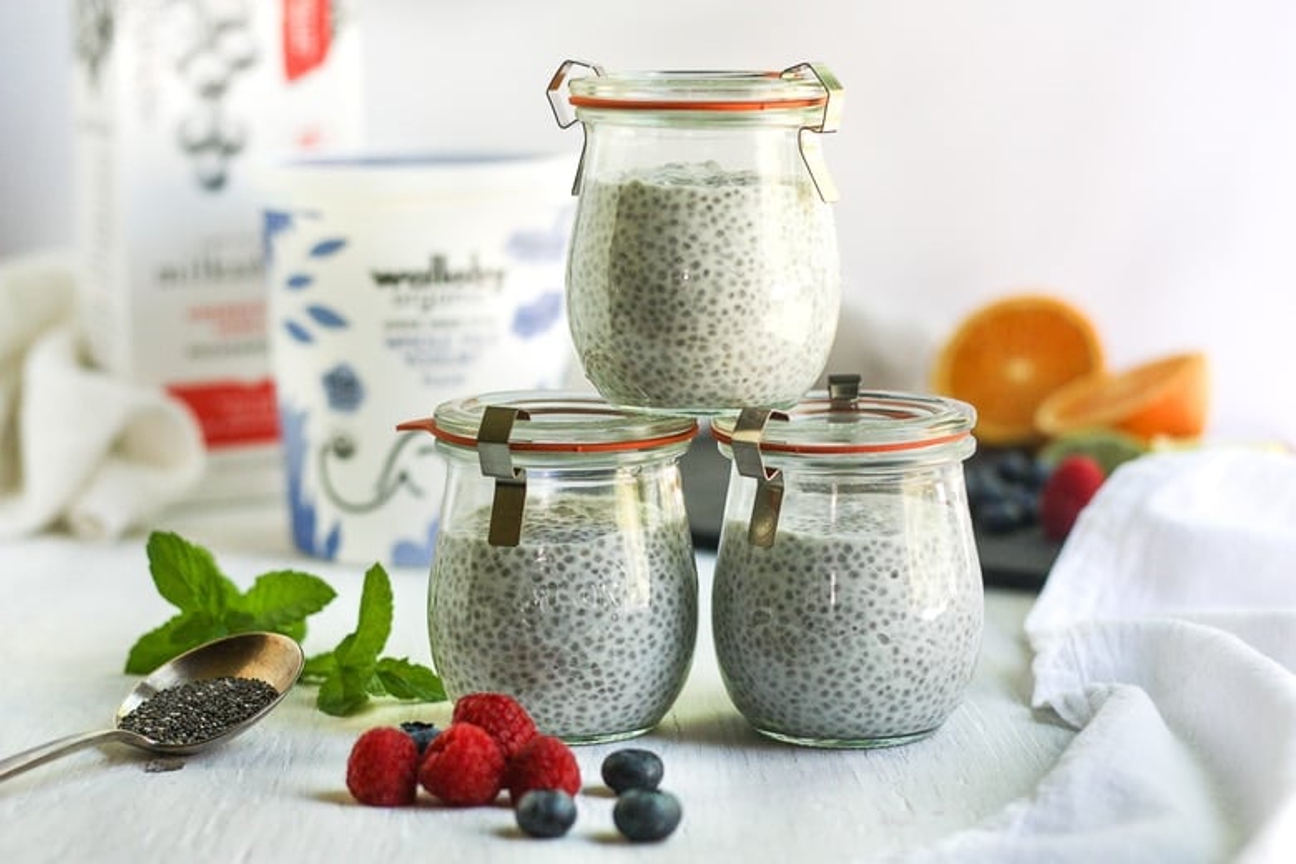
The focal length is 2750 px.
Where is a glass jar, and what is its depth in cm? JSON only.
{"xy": [848, 567], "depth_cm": 69.3}
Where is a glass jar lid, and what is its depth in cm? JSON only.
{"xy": [554, 424], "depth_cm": 70.7}
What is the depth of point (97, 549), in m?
0.964
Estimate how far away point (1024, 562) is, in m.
0.894
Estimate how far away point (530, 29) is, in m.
1.113
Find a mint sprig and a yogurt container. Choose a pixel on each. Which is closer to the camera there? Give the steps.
Mint sprig: pixel (279, 615), depth ≈ 78.2 cm
Yogurt container: pixel (404, 326), depth ≈ 90.6 cm
Compare the depths: 78.2 < 90.6
Closer to the camera: mint sprig
